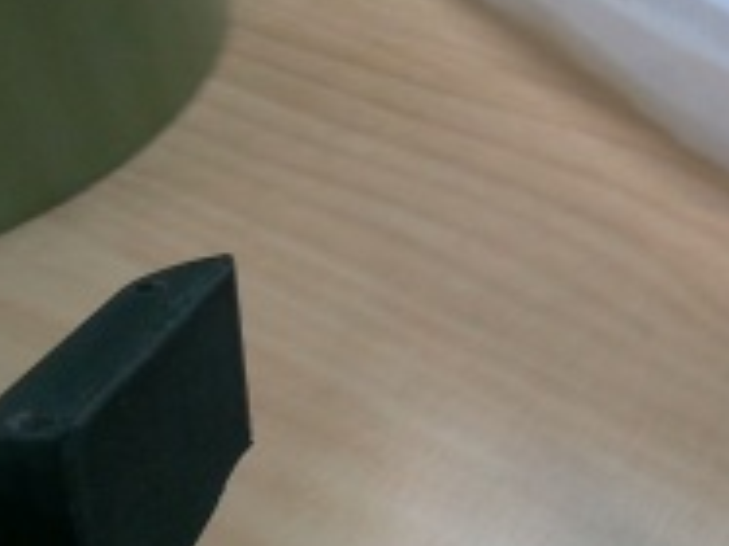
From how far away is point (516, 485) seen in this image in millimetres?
137

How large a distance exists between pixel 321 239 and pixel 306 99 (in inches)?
1.88

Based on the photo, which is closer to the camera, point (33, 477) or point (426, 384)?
point (33, 477)

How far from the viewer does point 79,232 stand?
189mm

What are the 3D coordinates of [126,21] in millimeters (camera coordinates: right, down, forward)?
(-49, -53, 187)

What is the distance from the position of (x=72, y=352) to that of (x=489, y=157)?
0.411 feet

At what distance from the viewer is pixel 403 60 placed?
0.711 ft

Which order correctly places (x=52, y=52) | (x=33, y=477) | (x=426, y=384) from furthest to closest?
(x=52, y=52)
(x=426, y=384)
(x=33, y=477)

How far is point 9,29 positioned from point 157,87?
0.04 meters

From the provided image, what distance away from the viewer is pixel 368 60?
0.716 ft

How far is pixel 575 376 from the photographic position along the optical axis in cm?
14.9

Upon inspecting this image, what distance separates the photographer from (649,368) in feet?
0.48

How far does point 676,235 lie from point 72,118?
12.8 centimetres

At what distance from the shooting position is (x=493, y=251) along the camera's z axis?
171mm

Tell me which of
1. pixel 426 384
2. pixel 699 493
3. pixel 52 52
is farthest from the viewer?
pixel 52 52

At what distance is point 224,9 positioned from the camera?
229mm

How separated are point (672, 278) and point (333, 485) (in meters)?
0.08

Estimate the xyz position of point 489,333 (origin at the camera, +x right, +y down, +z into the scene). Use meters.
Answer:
(0.024, 0.011, 0.157)

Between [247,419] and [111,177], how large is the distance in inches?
4.43

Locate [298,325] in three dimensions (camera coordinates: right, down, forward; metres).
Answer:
(-0.012, 0.010, 0.165)

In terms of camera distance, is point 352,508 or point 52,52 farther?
point 52,52

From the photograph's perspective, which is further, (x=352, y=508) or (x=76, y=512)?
(x=352, y=508)

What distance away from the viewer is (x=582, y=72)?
0.21 m
